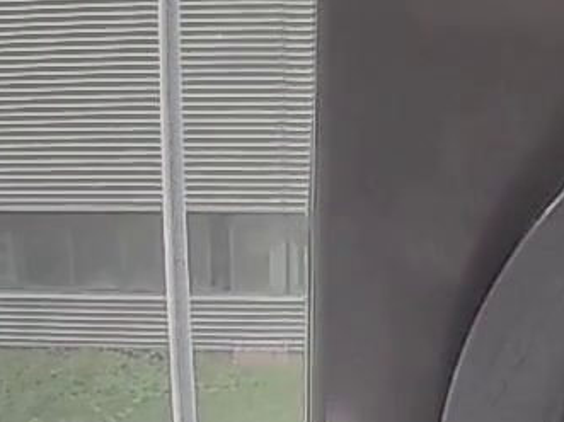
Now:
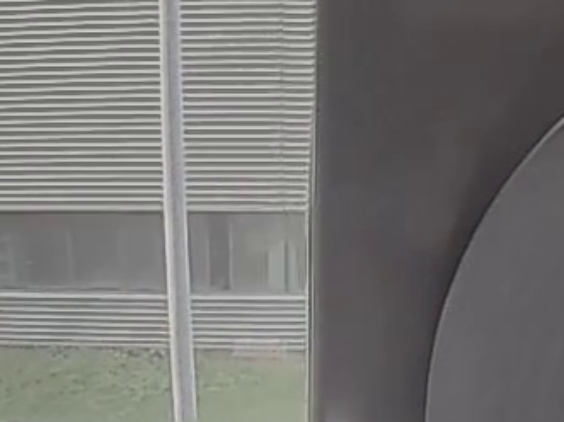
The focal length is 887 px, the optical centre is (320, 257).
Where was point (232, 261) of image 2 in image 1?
[233, 261]
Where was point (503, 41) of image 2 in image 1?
[528, 48]
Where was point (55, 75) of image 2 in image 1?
[48, 82]
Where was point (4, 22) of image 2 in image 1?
out of view
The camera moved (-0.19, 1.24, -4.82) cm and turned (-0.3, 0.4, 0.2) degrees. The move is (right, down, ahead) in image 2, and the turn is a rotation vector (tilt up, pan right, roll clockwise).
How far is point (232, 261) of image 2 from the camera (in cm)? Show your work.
Match in image 1: (233, 261)
Lens distortion: small
With the camera's turn undone = (233, 261) rotated by (0.3, -0.4, -0.2) degrees = (227, 257)
Shift in x = 227 - 232 = -5 px, too small to triangulate
Depth ≈ 116.1 cm
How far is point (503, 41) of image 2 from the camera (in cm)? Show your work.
Match in image 1: (528, 48)
Lens distortion: too large to triangulate
Depth ≈ 42.0 cm
